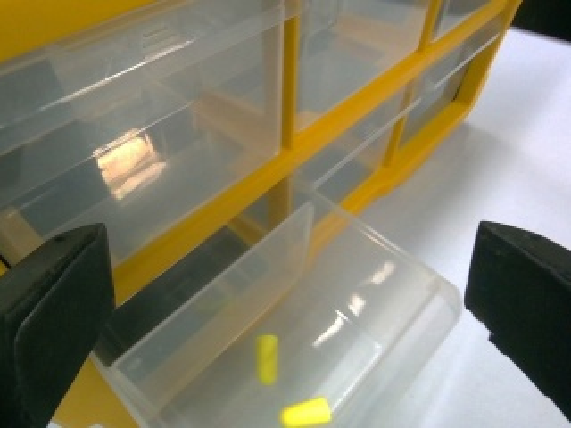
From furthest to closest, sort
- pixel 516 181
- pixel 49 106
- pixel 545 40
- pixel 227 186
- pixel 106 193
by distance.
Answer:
pixel 545 40 → pixel 516 181 → pixel 227 186 → pixel 106 193 → pixel 49 106

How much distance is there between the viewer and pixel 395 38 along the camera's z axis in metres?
0.213

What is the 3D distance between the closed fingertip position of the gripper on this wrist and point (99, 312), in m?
0.054

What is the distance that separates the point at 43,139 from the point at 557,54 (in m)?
0.561

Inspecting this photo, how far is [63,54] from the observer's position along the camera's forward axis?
0.079 metres

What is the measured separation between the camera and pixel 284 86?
6.17 inches

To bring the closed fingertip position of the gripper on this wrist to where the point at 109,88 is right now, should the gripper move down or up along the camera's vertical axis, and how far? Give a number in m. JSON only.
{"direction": "up", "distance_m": 0.038}

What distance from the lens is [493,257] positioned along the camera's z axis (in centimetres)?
8.8

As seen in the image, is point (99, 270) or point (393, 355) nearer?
point (99, 270)

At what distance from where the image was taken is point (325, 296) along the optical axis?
10.43 inches

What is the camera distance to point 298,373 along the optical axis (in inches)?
9.14

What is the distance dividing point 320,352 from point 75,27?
0.708ft

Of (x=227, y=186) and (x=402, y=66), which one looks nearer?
(x=227, y=186)

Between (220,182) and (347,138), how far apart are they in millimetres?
86

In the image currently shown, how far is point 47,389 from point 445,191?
0.322 metres

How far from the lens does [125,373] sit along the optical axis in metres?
0.130

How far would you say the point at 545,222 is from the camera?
0.316 metres

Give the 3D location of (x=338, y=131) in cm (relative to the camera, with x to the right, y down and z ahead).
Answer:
(2.7, -4.3, 20.5)

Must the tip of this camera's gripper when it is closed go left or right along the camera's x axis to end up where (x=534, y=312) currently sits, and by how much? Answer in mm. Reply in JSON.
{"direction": "right", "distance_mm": 48}

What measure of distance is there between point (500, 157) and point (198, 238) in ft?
1.014

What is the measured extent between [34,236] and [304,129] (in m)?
0.131

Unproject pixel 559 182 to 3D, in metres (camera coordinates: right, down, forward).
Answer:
(0.228, -0.026, 0.344)

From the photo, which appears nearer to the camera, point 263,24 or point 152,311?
point 263,24

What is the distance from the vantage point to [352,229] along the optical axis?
0.177 meters

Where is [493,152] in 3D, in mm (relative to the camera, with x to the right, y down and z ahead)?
(185, -55, 364)

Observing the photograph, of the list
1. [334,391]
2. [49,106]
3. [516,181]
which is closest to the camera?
[49,106]

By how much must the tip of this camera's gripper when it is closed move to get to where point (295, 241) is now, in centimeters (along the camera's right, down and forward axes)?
(0.5, 0.7, 8.5)
